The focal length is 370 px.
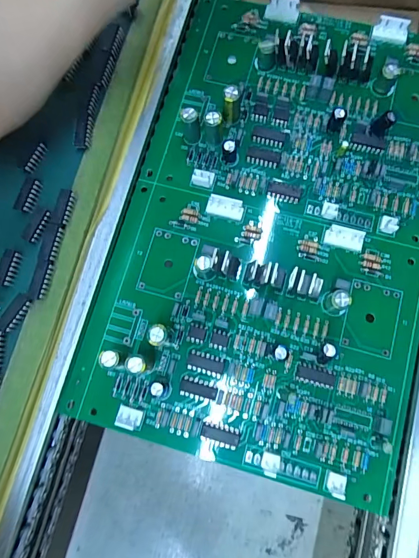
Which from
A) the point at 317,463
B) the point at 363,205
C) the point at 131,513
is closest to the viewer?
the point at 317,463

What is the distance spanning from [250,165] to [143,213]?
6.5cm

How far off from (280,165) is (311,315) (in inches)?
3.32

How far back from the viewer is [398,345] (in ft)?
0.616

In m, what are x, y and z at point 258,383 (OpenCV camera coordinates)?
(0.025, 0.052, 0.187)

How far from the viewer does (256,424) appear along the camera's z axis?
7.18 inches

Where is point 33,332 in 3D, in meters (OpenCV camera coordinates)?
(-0.086, 0.026, 0.182)

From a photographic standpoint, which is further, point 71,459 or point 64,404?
point 71,459

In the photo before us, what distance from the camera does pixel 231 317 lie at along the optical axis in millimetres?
192

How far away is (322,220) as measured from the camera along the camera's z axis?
20.2cm

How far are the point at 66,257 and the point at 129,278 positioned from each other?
0.033 metres

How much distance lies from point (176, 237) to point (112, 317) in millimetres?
54

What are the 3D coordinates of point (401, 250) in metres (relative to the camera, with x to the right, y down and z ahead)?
(0.102, -0.015, 0.197)

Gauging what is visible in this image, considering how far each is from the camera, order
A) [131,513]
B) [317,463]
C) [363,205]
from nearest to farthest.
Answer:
[317,463] < [363,205] < [131,513]

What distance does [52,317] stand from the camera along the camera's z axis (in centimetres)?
18.4

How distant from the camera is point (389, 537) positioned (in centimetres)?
17.3

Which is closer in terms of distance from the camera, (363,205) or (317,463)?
(317,463)

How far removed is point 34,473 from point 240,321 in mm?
127

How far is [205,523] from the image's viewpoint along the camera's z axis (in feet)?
0.876

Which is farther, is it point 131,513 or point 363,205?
point 131,513

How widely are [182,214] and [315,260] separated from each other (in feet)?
0.248

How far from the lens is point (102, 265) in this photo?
0.645 feet

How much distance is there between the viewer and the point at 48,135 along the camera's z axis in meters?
0.205
